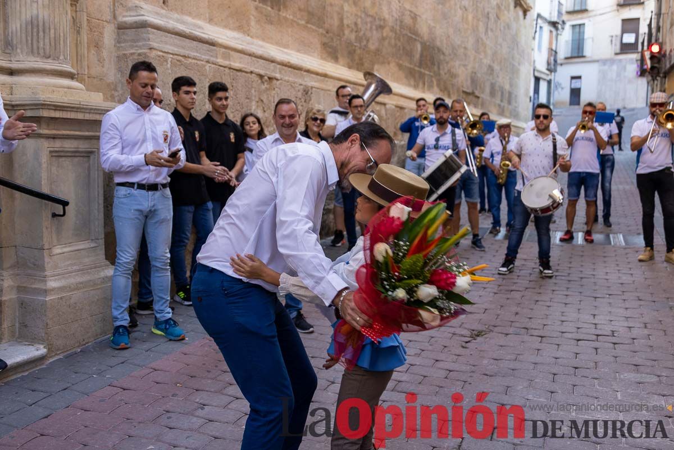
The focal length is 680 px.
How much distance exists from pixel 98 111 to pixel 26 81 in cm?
54

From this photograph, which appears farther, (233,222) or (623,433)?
(623,433)

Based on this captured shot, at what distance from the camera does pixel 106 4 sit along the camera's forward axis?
242 inches

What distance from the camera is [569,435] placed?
12.2 ft

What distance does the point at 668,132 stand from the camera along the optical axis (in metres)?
8.52

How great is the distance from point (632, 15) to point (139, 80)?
55235mm

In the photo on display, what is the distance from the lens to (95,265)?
17.5 ft

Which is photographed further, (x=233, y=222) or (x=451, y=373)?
(x=451, y=373)

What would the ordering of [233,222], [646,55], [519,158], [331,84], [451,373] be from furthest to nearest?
1. [646,55]
2. [331,84]
3. [519,158]
4. [451,373]
5. [233,222]

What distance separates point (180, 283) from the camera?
21.0 feet

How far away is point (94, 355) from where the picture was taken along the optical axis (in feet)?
16.3

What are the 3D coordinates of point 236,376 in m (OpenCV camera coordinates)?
(-0.40, 0.61, 2.71)

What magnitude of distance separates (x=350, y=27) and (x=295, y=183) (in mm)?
8972

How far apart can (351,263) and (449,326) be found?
11.6ft

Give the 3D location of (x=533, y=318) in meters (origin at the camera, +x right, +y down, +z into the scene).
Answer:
(1.82, 0.86, 6.24)

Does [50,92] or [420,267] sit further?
[50,92]

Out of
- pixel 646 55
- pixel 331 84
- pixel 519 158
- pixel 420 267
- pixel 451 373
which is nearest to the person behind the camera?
pixel 420 267

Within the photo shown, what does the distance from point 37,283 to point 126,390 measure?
3.96 ft

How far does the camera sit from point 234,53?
7.71 metres

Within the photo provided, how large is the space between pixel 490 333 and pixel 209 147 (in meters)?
3.23

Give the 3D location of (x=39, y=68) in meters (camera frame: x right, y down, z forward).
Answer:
(-2.23, -1.17, 5.06)

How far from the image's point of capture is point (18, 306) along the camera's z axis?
4953 millimetres

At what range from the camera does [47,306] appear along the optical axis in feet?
15.9
